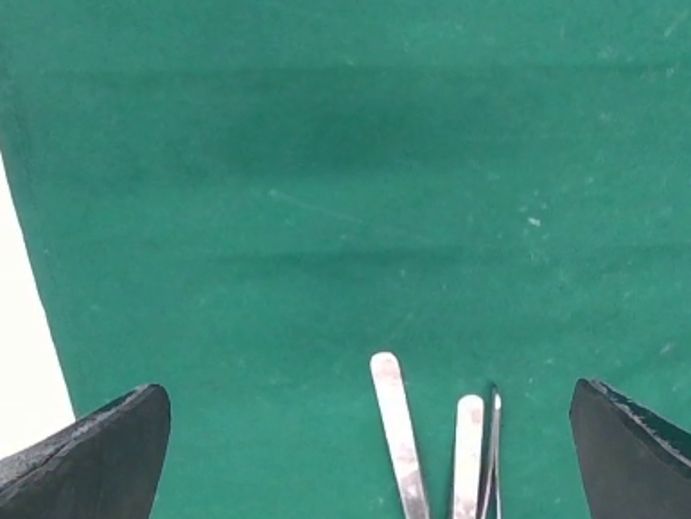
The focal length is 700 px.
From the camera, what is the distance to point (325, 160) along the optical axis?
0.714 ft

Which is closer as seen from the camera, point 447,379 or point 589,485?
point 589,485

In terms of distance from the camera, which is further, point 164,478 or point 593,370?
point 164,478

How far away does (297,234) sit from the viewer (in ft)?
0.750

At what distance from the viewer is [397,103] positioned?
20.9 centimetres

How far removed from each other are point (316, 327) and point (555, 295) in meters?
0.083

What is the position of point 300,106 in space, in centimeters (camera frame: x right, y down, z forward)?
(-1.3, -4.5, 21.1)

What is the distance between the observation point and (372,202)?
0.733 ft

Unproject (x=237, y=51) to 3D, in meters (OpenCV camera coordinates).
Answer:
(-0.030, -0.059, 0.204)

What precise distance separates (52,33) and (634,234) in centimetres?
18.7

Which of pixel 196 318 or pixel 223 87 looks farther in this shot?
pixel 196 318

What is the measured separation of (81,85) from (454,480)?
19.3 cm

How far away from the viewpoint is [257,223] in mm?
227

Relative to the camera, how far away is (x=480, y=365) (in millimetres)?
250

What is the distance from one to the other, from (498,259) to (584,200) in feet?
0.111

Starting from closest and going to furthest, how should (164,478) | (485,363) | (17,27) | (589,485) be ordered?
(589,485), (17,27), (485,363), (164,478)

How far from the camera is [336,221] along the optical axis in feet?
0.743

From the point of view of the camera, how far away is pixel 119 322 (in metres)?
0.245

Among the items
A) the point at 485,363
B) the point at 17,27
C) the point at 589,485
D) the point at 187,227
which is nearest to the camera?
the point at 589,485

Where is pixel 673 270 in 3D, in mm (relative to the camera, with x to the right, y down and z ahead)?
(113, 4, 230)

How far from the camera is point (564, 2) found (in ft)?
0.641

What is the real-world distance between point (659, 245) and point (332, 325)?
0.114m

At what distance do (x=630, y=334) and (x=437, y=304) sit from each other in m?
0.072
